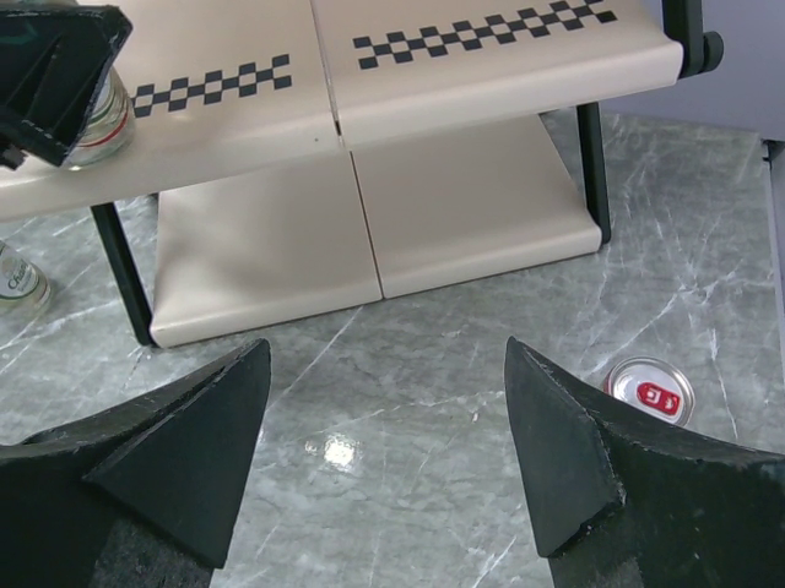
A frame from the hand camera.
Would you need to add to the black frame post at pixel (x=129, y=276)'s x-coordinate to reach the centre's x? Format: JSON Answer: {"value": "yes"}
Reading the image from left to right, which do you come to first, the can at pixel (x=644, y=382) or the black frame post at pixel (x=129, y=276)? Format: JSON Answer: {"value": "the black frame post"}
With y measured upward from the image's bottom edge, is the y of the black frame post at pixel (x=129, y=276) less than the y of the can at pixel (x=644, y=382)? Format: JSON Answer: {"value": "no"}
If someone said the black frame post at pixel (x=129, y=276) is nearer the camera than the can at pixel (x=644, y=382), would they be right or wrong? Format: JSON Answer: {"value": "wrong"}
Suppose you trimmed away the right half of the picture. Would most of the can at pixel (x=644, y=382) remain? Format: JSON Answer: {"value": "no"}
A robot reported the black frame post at pixel (x=129, y=276) as the less distant object compared with the can at pixel (x=644, y=382). Was that report accurate? Format: JSON Answer: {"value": "no"}
